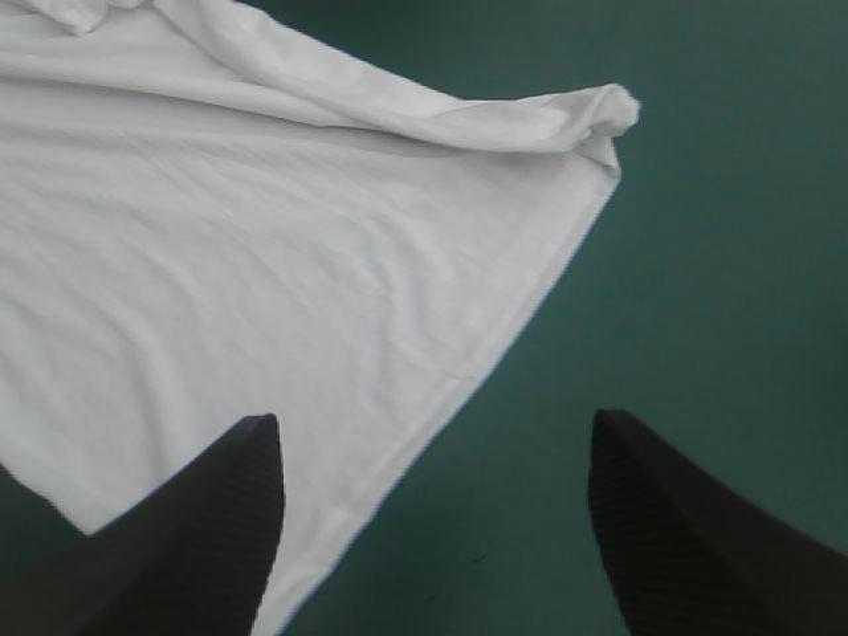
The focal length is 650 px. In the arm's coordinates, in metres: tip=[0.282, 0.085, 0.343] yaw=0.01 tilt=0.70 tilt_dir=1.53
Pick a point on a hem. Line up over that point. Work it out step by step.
Hem: at (530, 293)
Going straight down, the gripper lands at: (397, 497)
Gap right in the image ~ 0.079 m
Gap up in the image ~ 0.123 m
Image right, in the arm's axes = (cos(yaw), sin(yaw)) = (cos(0.01), sin(0.01)) = (1.000, 0.010)
Image up, in the arm's axes = (-sin(yaw), cos(yaw)) = (-0.010, 1.000)
Move = gap right * image right + gap up * image up = 0.079 * (1.000, 0.010) + 0.123 * (-0.010, 1.000) = (0.078, 0.124) m
New position = tip + move = (0.282, 0.085) + (0.078, 0.124) = (0.360, 0.209) m
Distance to move = sqrt(0.078**2 + 0.124**2) = 0.146 m
Lined up to begin with (within 0.02 m)? 0.146 >= 0.02, so no
